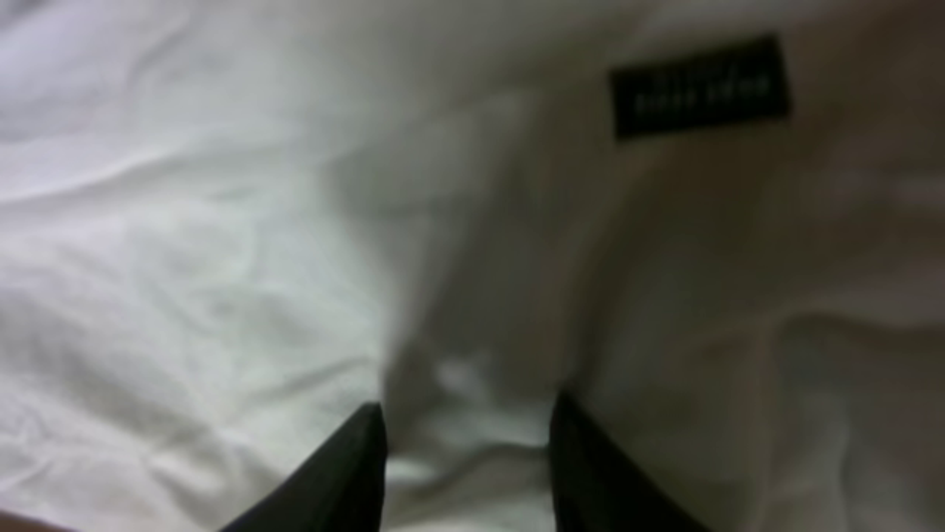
To center on the white fabric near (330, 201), the arm must translate left.
The approach-axis offset between the TCP and the white fabric is 21 millimeters.
